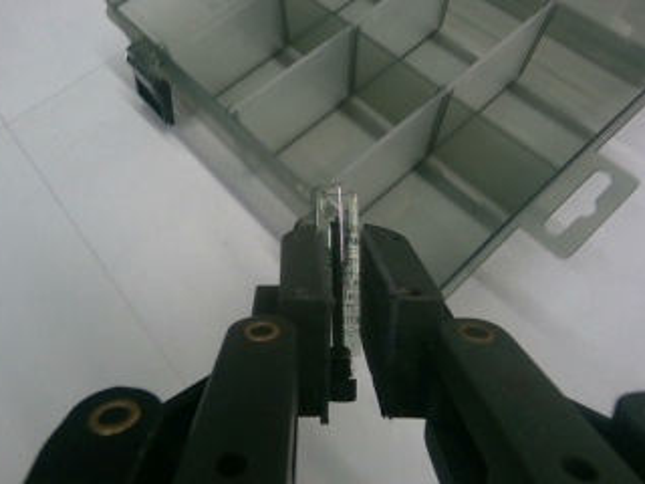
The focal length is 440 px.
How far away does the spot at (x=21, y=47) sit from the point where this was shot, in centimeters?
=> 23.7 centimeters
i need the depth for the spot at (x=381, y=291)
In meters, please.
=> 0.078 meters
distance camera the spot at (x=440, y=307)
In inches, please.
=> 2.8 inches
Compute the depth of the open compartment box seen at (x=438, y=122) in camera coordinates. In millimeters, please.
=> 171 millimeters
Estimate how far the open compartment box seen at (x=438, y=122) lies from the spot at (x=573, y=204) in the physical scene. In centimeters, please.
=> 5.8 centimeters
